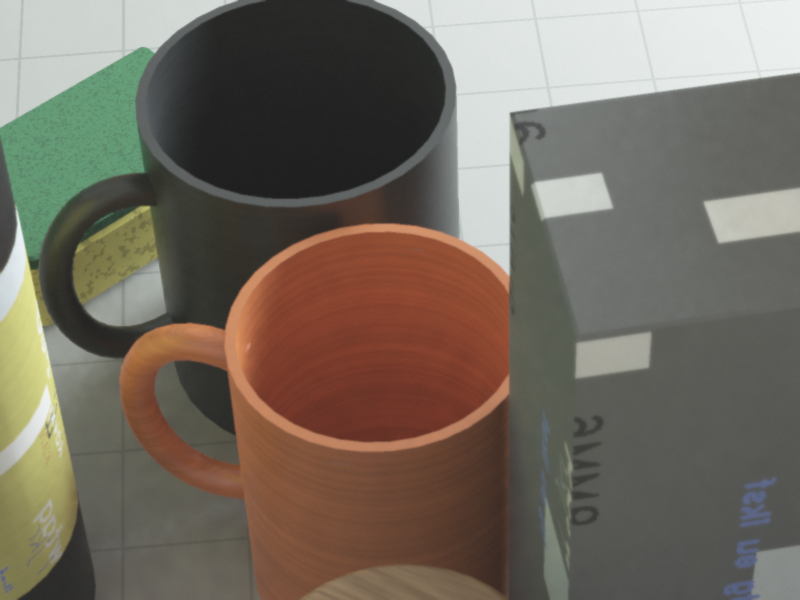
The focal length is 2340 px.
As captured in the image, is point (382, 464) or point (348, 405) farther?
point (348, 405)

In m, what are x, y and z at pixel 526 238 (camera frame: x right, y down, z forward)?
(0.029, -0.014, 0.527)

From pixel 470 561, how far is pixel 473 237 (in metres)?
0.169

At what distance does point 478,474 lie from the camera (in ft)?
1.990

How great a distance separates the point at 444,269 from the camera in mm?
642

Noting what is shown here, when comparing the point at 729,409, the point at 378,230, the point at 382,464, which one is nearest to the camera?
the point at 729,409

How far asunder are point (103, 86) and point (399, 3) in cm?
13.0

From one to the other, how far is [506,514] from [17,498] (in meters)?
0.131

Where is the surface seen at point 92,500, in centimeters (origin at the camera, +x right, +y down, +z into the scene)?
(-9.3, 6.0, 70.3)

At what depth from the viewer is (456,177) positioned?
68.2 centimetres

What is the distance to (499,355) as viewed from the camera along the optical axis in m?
0.646

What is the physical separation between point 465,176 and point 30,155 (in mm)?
146

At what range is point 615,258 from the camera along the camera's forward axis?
492 mm

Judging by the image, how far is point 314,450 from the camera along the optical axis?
0.590 m

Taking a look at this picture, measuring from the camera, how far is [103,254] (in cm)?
74.9

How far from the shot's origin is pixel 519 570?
627 mm

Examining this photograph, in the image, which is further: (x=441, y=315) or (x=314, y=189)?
(x=314, y=189)

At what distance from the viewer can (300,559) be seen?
630 millimetres

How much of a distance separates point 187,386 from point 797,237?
10.95 inches

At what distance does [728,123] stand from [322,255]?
15.5cm

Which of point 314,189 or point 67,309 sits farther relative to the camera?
point 314,189

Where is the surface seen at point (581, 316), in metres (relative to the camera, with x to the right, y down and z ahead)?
(0.037, 0.003, 0.481)

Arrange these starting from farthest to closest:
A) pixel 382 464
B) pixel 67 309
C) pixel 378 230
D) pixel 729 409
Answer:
pixel 67 309 → pixel 378 230 → pixel 382 464 → pixel 729 409
